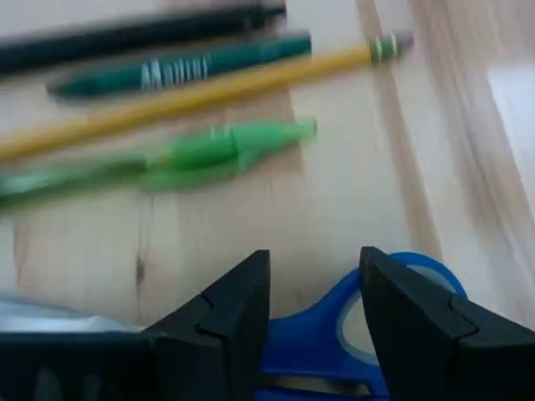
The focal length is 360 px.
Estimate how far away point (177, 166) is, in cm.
10.3
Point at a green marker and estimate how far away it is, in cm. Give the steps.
Position in the image: (156, 74)
Opposite edges: (52, 93), (310, 45)
Size in the image = sqrt((310 - 52)^2 + (93 - 45)^2) = 262 px
Real size ≈ 7.9 cm
Depth = focal length * real size / size in the image = 360 * 7.9 / 262 = 10.9 cm
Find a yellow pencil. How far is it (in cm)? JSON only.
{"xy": [243, 84], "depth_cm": 11.3}
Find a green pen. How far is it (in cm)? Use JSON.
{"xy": [211, 156], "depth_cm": 10.6}
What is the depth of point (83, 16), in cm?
10.9
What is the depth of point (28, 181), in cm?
9.4
